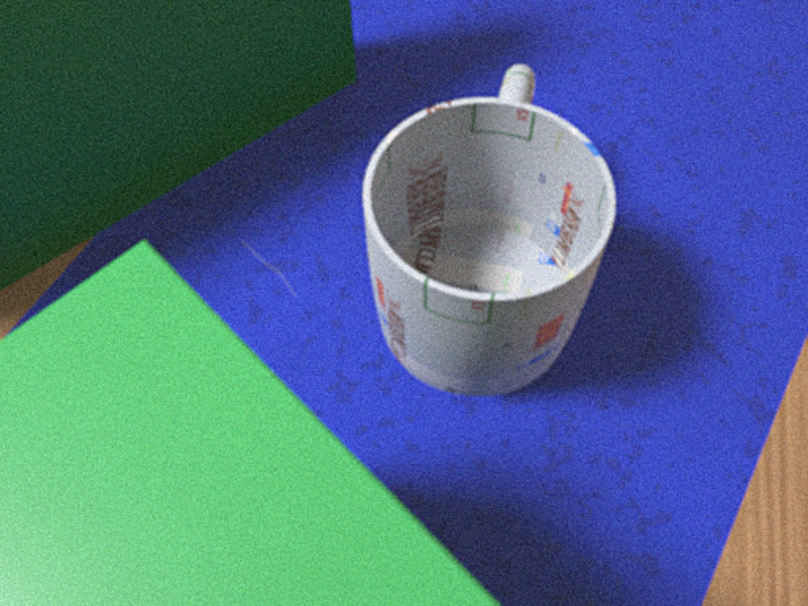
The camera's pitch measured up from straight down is 30 deg.
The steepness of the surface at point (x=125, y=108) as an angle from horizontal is 90 deg.
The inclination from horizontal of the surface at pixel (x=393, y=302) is 89 deg.
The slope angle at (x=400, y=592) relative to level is 0 deg.
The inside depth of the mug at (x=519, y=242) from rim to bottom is 6.1 centimetres.
